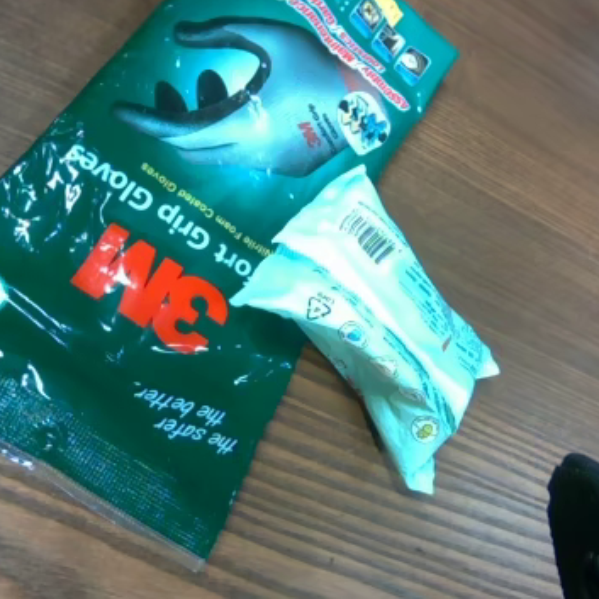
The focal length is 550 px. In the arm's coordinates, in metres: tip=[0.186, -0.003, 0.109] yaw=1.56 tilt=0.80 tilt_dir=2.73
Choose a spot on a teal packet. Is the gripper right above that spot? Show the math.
Teal packet: pixel (61, 335)
Spot straight below the gripper: (139, 464)
Error right in the picture: about -0.031 m
Error up in the picture: about 0.046 m
Picture right, in the arm's axes = (cos(yaw), sin(yaw)) = (cos(1.56), sin(1.56)) = (0.011, 1.000)
Picture up, in the arm's axes = (-sin(yaw), cos(yaw)) = (-1.000, 0.011)
Move = error right * picture right + error up * picture up = -0.031 * (0.011, 1.000) + 0.046 * (-1.000, 0.011) = (-0.046, -0.030) m
Goal = tip + move = (0.186, -0.003) + (-0.046, -0.030) = (0.140, -0.033) m
Distance to move = sqrt((-0.046)^2 + (-0.030)^2) = 0.055 m
Lined up (within 0.02 m)? 0.055 >= 0.02, so no
